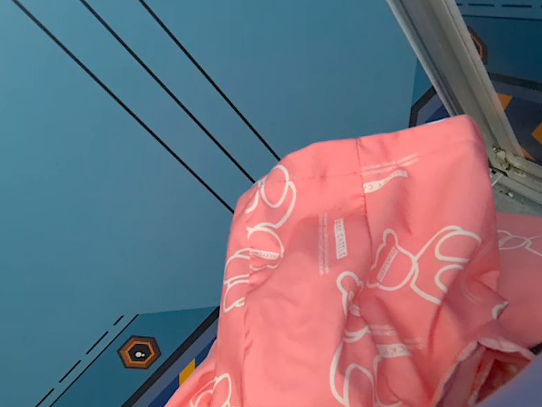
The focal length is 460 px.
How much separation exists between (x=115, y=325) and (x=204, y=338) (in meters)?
0.101

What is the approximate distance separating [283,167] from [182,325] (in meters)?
0.335

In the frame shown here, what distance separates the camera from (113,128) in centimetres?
45.4

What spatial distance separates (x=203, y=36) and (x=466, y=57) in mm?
263

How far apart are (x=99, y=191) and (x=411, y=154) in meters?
0.338

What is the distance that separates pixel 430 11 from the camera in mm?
458

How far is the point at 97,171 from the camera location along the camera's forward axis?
1.513 ft

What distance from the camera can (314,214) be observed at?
232 millimetres

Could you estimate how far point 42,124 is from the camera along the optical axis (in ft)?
1.434

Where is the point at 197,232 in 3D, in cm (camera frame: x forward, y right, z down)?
(50.6, -7.7, 3.3)

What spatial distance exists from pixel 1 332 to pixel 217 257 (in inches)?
8.93

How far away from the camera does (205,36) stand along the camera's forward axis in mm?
450

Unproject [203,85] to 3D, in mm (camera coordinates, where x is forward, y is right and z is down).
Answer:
(462, -62, -101)

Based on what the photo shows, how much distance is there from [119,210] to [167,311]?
12.3 centimetres

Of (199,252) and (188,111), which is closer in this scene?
(188,111)

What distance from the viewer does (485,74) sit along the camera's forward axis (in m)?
0.483

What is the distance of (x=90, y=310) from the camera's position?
0.503 metres

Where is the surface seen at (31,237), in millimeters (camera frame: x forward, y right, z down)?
(465, -226, 34)

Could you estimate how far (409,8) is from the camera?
18.28 inches

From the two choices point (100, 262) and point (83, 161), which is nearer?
point (83, 161)
